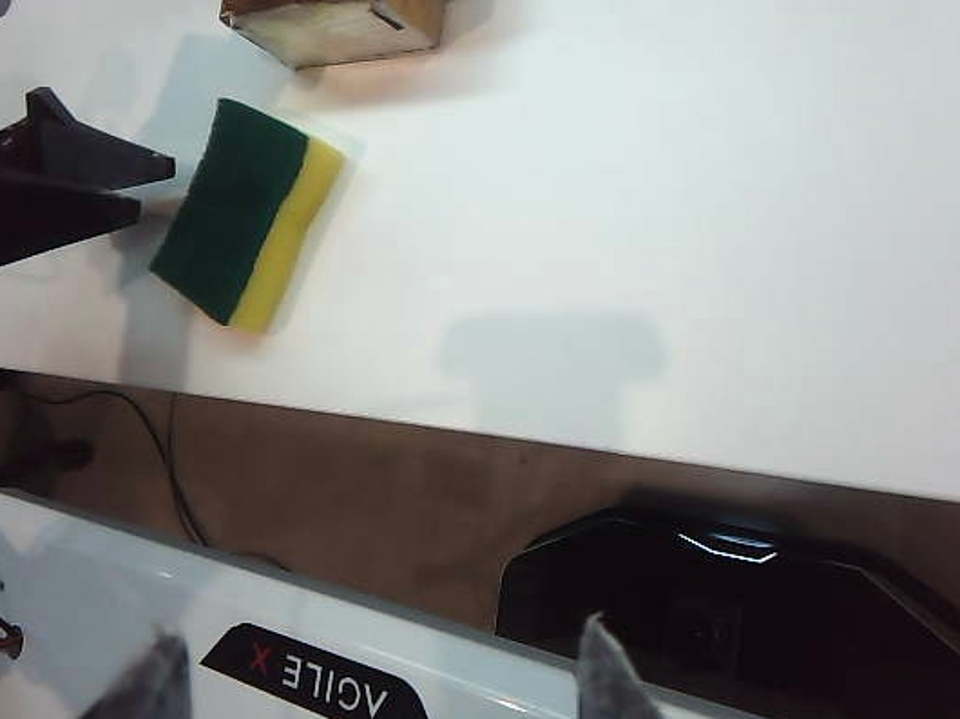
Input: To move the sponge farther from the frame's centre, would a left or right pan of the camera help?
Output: Right
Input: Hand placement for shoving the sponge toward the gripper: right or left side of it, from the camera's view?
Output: Left
